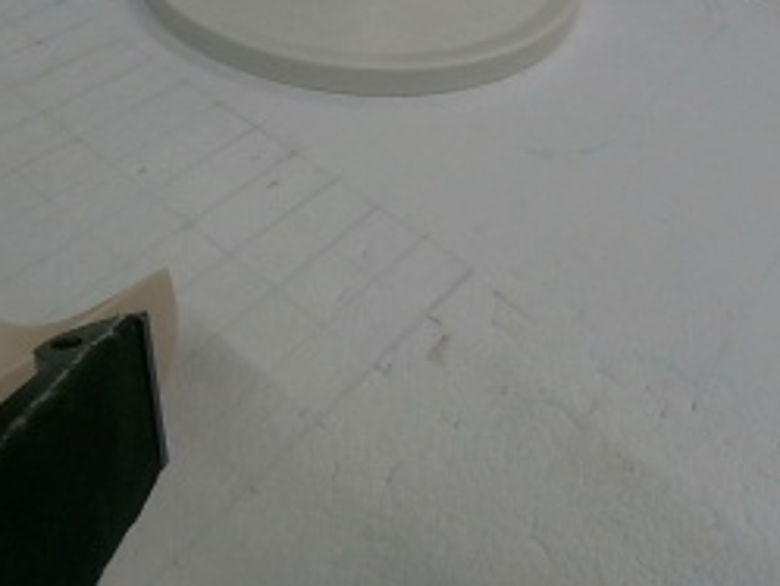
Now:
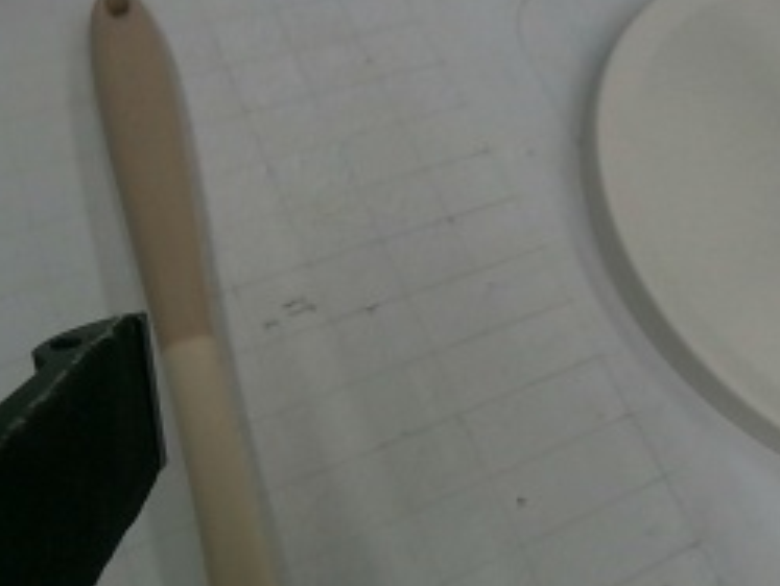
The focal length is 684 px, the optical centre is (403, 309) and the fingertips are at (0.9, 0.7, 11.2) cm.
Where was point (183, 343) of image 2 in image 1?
out of view
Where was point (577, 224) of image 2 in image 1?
[147, 21]
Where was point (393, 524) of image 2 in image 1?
[34, 209]
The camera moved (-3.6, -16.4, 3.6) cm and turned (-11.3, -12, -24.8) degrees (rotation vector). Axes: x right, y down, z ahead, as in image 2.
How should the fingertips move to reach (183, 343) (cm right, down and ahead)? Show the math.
Same point in image 1: out of view, so can't triangulate
Depth by eye ≈ 17.4 cm
Right of the camera = (x − centre x) × depth / focal length = (183 − 403) × 17.4 / 684 = -5.6 cm
Down from the camera = (y − centre y) × depth / focal length = (343 − 309) × 17.4 / 684 = 0.9 cm
From the fingertips = (right, down, depth) − fingertips = (-5.6, 0.9, 17.4) − (0.9, 0.7, 11.2) = (-6.5, 0.2, 6.2) cm
Would closing now pinch that exact spot? no
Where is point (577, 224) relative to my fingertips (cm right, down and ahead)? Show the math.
Same point in image 1: (147, 21)
Lens distortion: small
With the camera's turn undone = (147, 21) rotated by (11.3, 12, 24.8) degrees = (459, -197)
Parallax in y = -197 − 224 = -421 px
Pixels from centre = -197 − 309 = -506 px
Depth = (focal length × move down − pixels from centre × move ahead) / parallax = (684 × (-16.4) − (-506) × 3.6) / (-421) = (-11217.6 − (-1821.6)) / (-421) = -9396 / (-421) = 22.3 cm
Right of the camera = (x − centre x) × depth / focal length = (577 − 403) × 22.3 / 684 = 5.7 cm
Down from the camera = (y − centre y) × depth / focal length = (224 − 309) × 22.3 / 684 = -2.8 cm
From the fingertips = (right, down, depth) − fingertips = (5.7, -2.8, 22.3) − (0.9, 0.7, 11.2) = (4.8, -3.5, 11.1) cm
Would closing now pinch that exact spot? no
